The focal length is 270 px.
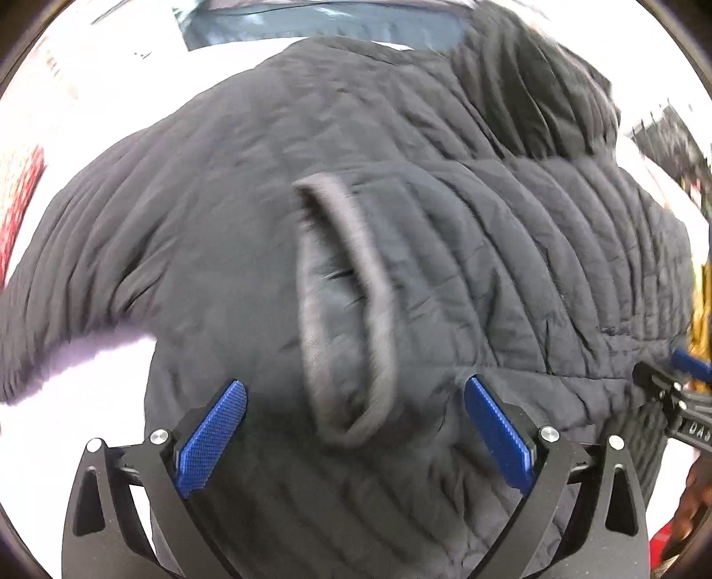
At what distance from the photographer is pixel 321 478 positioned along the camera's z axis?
0.347 feet

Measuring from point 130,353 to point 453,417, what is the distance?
7.84 inches

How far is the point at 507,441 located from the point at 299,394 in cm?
8.7

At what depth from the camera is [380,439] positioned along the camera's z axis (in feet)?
0.364

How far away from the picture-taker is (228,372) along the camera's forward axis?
0.382 ft

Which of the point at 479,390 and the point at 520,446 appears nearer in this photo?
the point at 520,446

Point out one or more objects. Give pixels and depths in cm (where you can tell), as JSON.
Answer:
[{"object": "black quilted jacket", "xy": [232, 232], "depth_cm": 13.2}, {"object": "red patterned cloth", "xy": [20, 209]}]

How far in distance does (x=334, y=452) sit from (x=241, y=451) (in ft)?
0.147

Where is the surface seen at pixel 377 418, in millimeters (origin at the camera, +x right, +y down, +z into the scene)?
(9, 47, 103)

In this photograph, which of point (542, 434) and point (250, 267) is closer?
point (542, 434)

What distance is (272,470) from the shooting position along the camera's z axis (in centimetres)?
10.6

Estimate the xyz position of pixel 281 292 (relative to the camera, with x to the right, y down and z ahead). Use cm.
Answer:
(-3.4, -0.3, 12.2)

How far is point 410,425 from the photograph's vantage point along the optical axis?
0.111 meters

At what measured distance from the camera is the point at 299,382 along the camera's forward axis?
0.116 metres

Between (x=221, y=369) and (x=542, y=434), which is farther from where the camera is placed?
(x=221, y=369)

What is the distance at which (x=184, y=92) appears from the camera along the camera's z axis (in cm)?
21.4

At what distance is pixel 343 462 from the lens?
10.9cm

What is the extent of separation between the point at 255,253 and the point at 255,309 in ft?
0.095
